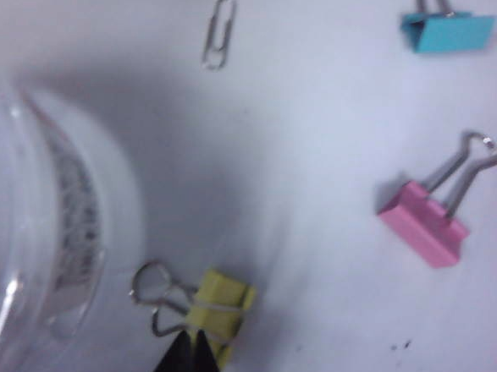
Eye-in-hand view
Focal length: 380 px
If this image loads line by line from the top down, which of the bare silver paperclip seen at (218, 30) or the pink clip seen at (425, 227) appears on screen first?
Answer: the bare silver paperclip
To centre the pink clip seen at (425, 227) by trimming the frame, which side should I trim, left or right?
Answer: left
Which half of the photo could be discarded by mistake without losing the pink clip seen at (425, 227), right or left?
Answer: left
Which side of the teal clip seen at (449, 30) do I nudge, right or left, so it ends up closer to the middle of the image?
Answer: right
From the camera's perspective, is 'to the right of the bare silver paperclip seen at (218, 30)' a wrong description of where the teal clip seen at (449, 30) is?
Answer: no
